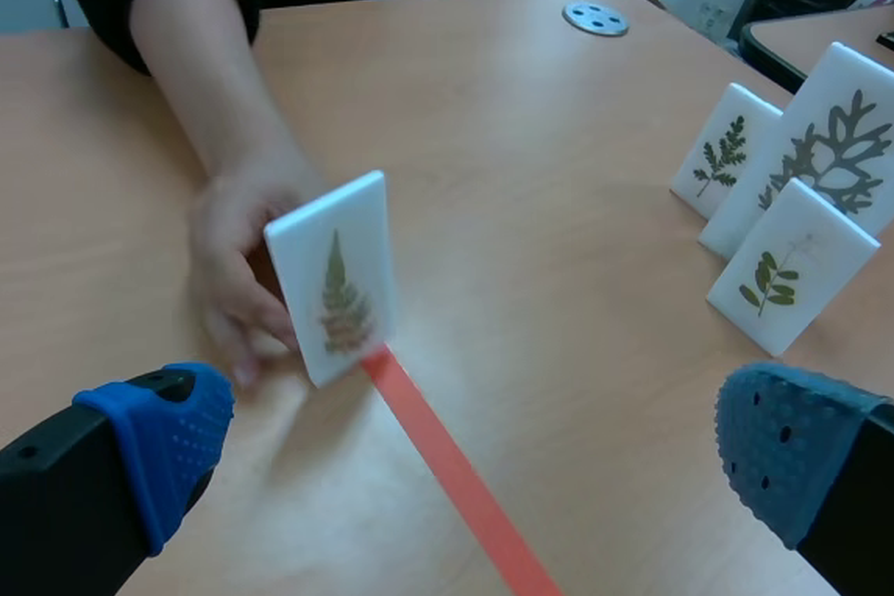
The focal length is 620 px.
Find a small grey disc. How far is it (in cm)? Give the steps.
Position in the image: (596, 14)
Edge pixels: (562, 10), (627, 27)
Size in pixels = √((627 - 562)² + (27 - 10)²) = 67 px
Actual size ≈ 7.4 cm
Distance from the camera = focal length × actual size / size in pixels = 620 × 7.4 / 67 = 68.5 cm
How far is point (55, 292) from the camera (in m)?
0.338
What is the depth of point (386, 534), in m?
0.284
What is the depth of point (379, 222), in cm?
27.2
